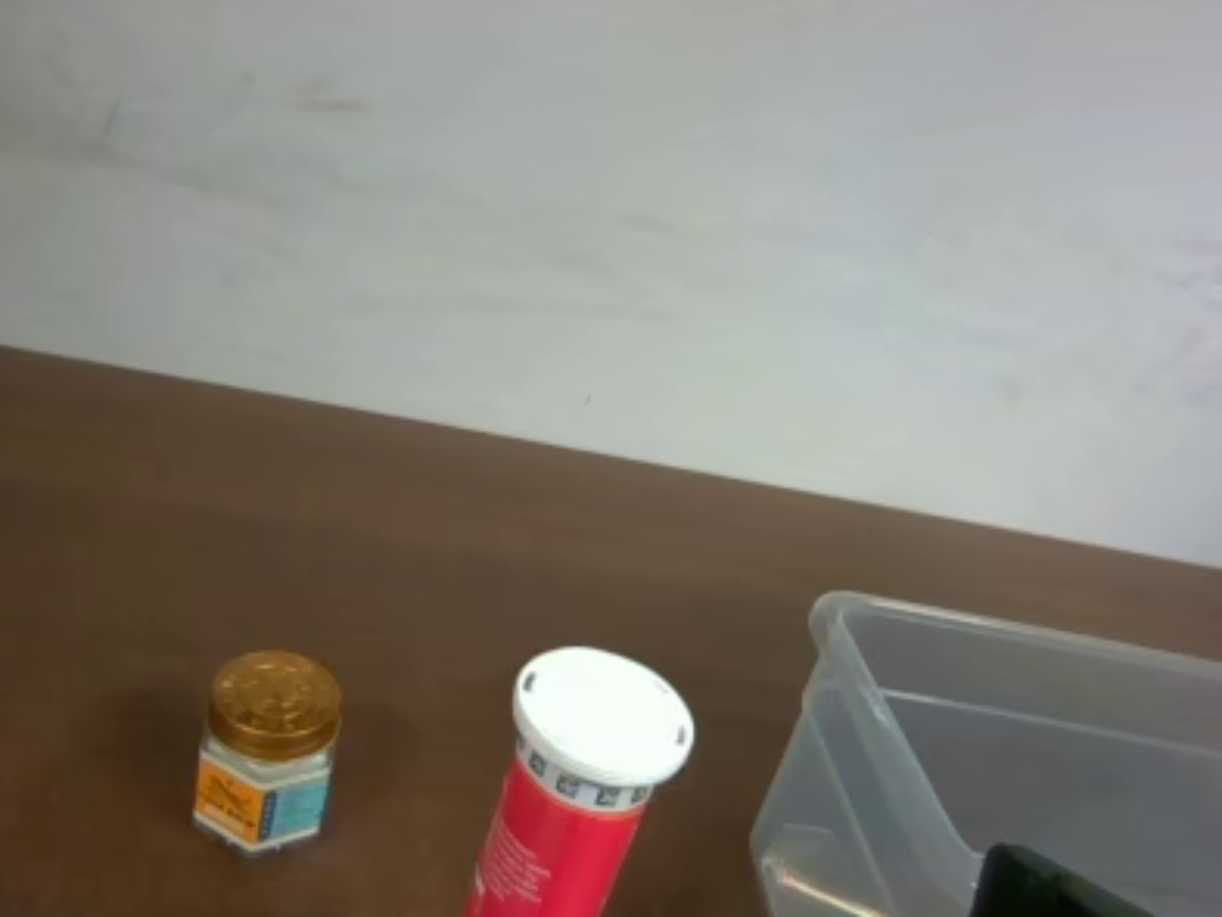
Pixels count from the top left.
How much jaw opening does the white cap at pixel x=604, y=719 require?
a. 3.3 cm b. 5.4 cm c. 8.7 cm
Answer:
a.
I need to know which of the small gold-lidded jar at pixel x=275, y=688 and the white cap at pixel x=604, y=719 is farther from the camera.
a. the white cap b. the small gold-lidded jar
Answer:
b.
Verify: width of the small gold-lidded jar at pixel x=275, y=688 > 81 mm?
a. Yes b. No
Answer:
b.
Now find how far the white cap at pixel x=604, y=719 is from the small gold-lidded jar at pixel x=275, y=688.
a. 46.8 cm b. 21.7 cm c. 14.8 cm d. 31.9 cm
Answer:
c.
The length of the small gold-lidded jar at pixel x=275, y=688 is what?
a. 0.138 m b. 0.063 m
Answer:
b.
